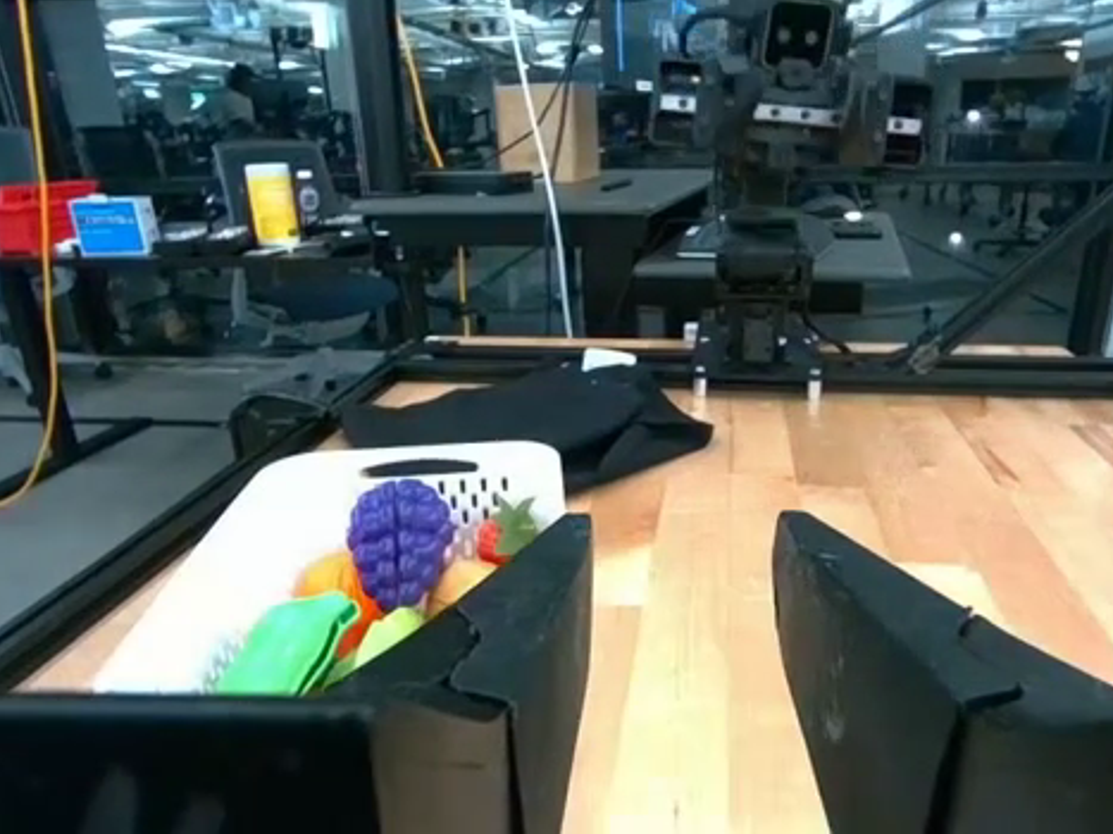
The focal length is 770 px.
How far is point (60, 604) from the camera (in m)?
0.396
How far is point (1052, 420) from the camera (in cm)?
66.7
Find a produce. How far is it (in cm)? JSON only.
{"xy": [401, 520], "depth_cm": 37.0}
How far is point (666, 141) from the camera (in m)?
0.515
